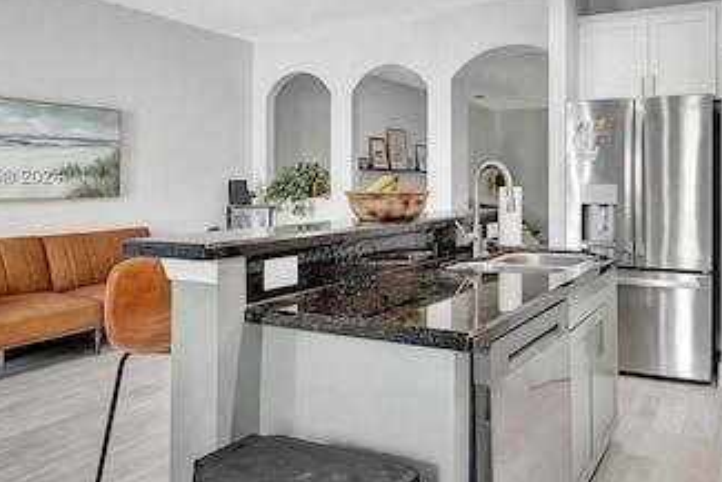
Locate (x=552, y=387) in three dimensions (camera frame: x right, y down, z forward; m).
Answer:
(0.58, 0.44, 1.75)

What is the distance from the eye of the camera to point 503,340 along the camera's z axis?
1441mm

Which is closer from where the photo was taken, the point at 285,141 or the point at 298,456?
the point at 298,456

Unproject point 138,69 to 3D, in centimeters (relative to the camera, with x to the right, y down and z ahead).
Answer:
(-191, -157, 573)

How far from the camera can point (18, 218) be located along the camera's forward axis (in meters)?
5.15

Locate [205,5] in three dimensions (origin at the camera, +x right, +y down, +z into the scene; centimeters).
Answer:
(-131, -210, 544)

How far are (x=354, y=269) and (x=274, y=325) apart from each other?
1.76ft

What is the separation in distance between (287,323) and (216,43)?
5.36 meters

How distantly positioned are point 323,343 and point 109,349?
3.90 metres

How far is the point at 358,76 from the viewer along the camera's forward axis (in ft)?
19.2

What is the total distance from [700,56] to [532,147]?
23.6 feet

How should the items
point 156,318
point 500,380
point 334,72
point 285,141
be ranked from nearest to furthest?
point 500,380
point 156,318
point 334,72
point 285,141

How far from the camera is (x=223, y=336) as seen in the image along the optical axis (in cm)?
163

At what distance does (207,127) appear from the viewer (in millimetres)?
6313

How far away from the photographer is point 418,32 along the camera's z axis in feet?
17.6

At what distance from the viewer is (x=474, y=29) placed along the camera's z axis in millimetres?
4840

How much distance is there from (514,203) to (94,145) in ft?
13.2

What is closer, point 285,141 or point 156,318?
point 156,318

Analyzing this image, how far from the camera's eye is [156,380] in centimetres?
417

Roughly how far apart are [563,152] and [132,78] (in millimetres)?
3926

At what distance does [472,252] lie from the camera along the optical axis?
2837 mm

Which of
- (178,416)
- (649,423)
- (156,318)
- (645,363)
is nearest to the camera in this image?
(178,416)

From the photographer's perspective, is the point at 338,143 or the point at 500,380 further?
the point at 338,143
